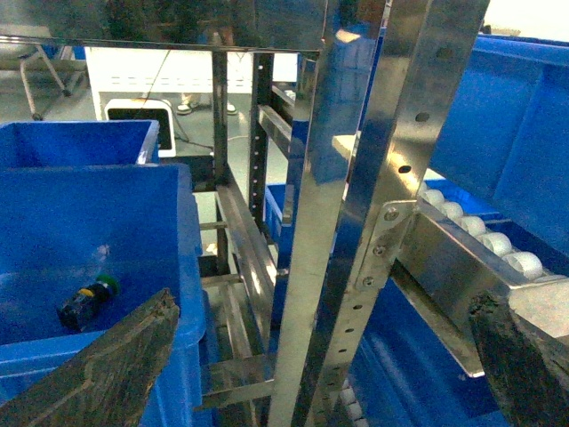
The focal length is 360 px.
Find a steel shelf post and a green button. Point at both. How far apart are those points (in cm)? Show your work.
Steel shelf post: pixel (356, 223), depth ≈ 37.0 cm
Green button: pixel (87, 303), depth ≈ 47.9 cm
Offset in the image plane ≈ 36.0 cm
Depth offset = 47.9 - 37.0 = 10.9 cm
Total distance = sqrt(offset in the image plane^2 + depth offset^2) = sqrt(36.0^2 + 10.9^2) = 37.6 cm
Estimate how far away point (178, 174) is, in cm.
53.0
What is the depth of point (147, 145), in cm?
73.1
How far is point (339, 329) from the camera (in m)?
0.47
